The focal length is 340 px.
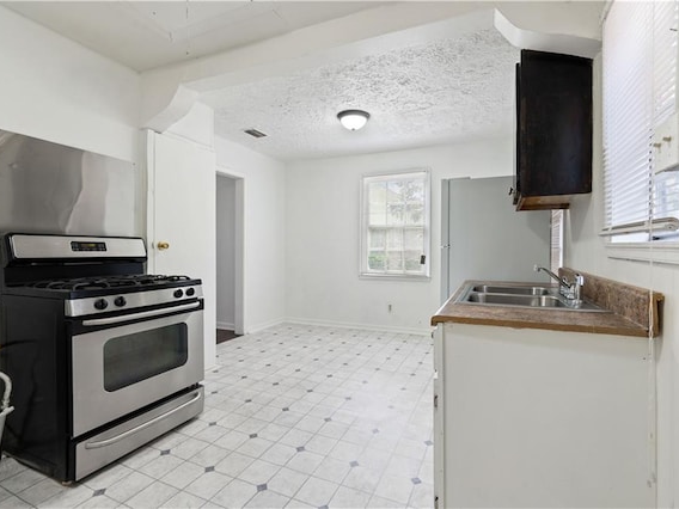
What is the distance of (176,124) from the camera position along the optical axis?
303 cm

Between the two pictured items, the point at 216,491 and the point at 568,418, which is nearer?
the point at 568,418

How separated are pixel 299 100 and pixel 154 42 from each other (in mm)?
1212

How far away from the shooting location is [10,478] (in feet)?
5.89

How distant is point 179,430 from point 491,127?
4.12 meters

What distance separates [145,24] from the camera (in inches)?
84.9

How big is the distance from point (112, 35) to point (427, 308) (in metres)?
4.23

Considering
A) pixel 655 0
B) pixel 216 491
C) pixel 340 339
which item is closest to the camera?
pixel 655 0

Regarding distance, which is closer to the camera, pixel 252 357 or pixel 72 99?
pixel 72 99

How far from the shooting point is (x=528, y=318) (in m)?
1.30

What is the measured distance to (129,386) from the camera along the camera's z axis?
195 cm

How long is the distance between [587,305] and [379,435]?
1413 millimetres

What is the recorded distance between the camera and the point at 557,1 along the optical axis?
1582mm

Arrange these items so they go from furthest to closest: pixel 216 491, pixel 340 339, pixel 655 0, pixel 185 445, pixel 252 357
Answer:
1. pixel 340 339
2. pixel 252 357
3. pixel 185 445
4. pixel 216 491
5. pixel 655 0

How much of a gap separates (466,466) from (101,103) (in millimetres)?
3179

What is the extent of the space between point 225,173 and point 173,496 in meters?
3.53

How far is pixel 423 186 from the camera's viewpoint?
15.5ft

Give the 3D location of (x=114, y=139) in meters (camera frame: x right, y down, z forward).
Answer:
(-1.68, -0.87, 2.62)

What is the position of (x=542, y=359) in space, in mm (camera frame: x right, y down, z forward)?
(742, 382, 1229)

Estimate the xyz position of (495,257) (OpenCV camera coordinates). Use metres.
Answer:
(1.48, 0.03, 3.19)

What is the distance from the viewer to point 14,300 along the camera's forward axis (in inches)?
75.8

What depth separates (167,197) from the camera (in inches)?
114

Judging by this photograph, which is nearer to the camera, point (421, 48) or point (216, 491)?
point (216, 491)
